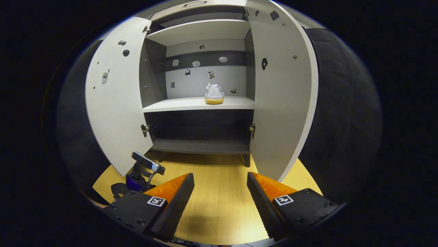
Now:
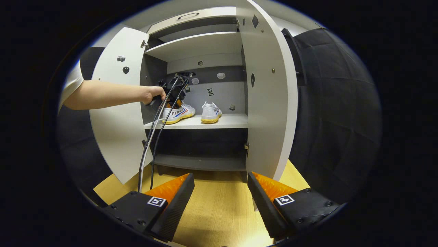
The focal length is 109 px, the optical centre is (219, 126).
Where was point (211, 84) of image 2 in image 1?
[213, 67]
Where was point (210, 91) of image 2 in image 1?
[211, 74]
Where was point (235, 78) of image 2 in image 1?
[237, 62]
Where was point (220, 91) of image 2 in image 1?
[222, 74]
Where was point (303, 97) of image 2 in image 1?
hidden
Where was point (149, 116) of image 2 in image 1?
[148, 99]
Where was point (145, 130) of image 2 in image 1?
[145, 114]
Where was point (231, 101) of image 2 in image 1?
[232, 84]
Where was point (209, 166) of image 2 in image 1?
[212, 149]
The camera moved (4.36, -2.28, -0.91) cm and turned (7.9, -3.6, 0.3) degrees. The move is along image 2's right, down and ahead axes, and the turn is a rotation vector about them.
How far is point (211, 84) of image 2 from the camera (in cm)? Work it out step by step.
Same point in image 1: (213, 67)
Lens distortion: too large to triangulate
Depth by eye ≈ 59.4 cm
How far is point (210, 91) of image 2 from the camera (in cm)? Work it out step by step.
Same point in image 1: (211, 74)
Lens distortion: too large to triangulate
Depth by eye ≈ 61.0 cm
